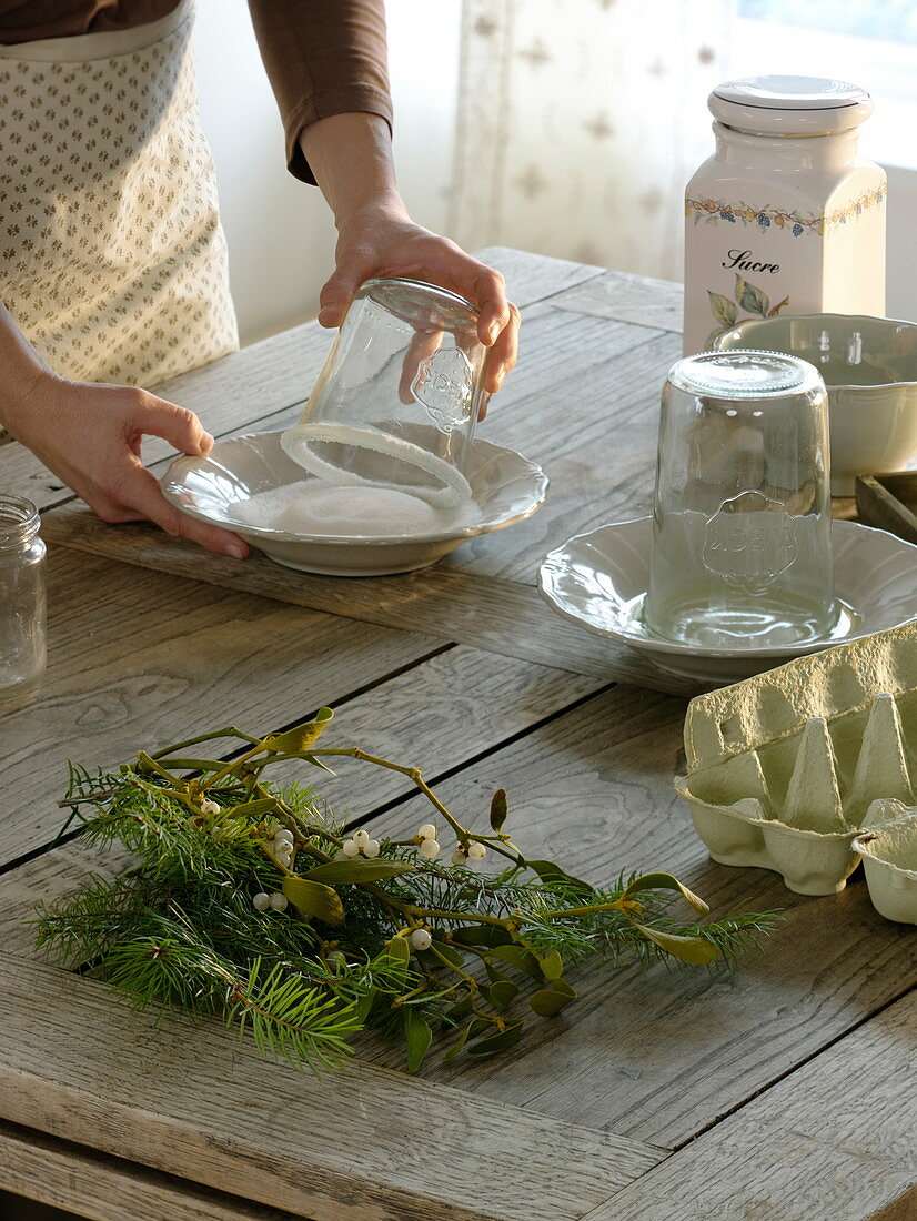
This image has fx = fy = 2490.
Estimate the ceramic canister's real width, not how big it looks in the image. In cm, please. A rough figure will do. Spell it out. thirteen centimetres
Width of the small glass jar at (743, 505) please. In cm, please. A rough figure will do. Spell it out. nine centimetres
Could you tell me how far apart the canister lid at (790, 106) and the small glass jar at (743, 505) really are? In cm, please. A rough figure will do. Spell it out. thirty-eight centimetres
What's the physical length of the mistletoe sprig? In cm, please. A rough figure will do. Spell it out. thirty centimetres
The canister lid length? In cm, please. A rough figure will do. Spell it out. ten centimetres
